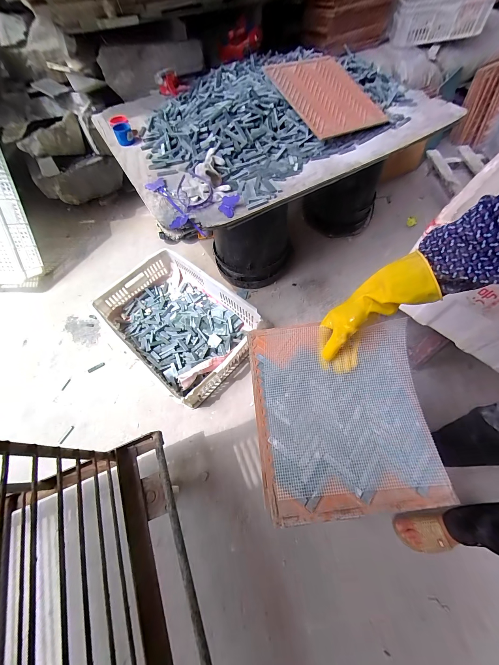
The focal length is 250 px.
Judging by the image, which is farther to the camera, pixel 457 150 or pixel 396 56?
pixel 457 150

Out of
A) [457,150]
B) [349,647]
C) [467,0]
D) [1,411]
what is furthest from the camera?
[457,150]

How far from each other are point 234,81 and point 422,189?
3.723 feet

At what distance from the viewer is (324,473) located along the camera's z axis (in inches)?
17.05

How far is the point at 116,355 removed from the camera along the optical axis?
3.116ft

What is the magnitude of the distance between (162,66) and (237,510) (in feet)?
5.436

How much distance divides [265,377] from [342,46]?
1.745 metres

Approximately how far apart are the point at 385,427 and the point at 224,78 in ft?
4.536

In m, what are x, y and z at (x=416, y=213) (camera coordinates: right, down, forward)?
(0.876, -0.623, 1.314)

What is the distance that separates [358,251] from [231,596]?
134.4 centimetres

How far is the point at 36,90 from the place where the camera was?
908 millimetres

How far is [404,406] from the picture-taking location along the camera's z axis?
1.541 ft

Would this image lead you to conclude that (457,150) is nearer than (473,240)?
No

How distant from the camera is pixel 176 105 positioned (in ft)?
3.101

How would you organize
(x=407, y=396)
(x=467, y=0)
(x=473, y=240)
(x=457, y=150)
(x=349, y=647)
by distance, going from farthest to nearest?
(x=457, y=150) → (x=467, y=0) → (x=349, y=647) → (x=407, y=396) → (x=473, y=240)

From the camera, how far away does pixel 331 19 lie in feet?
3.716

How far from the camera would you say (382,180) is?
56.44 inches

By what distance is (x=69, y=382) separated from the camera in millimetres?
914

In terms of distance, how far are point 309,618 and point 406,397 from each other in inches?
26.63

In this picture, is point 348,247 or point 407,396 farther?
point 348,247

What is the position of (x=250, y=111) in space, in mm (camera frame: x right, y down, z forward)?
(2, -759, 859)

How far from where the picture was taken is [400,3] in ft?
3.876

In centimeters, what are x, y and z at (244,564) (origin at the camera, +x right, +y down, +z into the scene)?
(-1.4, 65.2, 70.4)
